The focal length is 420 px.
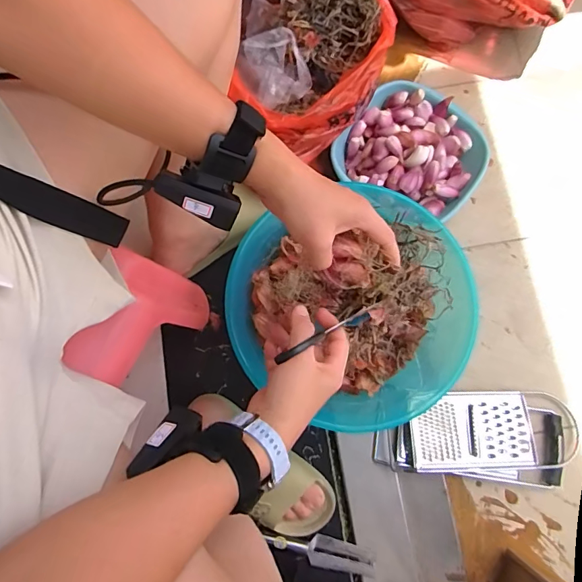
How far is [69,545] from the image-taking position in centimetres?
22.9

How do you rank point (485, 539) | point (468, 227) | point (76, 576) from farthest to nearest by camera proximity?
point (468, 227)
point (485, 539)
point (76, 576)

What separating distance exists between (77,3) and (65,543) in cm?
29.8

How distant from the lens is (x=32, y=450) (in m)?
0.29

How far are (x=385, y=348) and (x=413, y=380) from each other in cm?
6.4

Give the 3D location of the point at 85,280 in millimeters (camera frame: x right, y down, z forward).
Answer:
(-191, -9, 395)

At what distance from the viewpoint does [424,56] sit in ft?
2.54

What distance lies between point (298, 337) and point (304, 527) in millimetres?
353

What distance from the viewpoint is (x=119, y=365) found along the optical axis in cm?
46.3

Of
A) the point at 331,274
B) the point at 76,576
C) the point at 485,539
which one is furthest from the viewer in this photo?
the point at 485,539

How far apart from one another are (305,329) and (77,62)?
0.26 metres

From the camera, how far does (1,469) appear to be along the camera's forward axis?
270 mm

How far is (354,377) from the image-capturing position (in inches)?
23.84

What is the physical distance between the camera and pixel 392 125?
25.46 inches

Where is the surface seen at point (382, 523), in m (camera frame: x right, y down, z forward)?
(0.129, 0.329, 0.600)

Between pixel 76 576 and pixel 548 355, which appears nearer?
pixel 76 576

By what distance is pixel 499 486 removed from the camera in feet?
2.05

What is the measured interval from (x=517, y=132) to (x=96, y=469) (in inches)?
32.64

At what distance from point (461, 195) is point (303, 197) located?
0.39 m

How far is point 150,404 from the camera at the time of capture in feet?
2.03

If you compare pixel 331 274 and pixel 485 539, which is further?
pixel 485 539

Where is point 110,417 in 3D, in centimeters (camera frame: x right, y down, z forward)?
(-15.9, 11.2, 37.6)

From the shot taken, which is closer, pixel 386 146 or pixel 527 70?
pixel 386 146
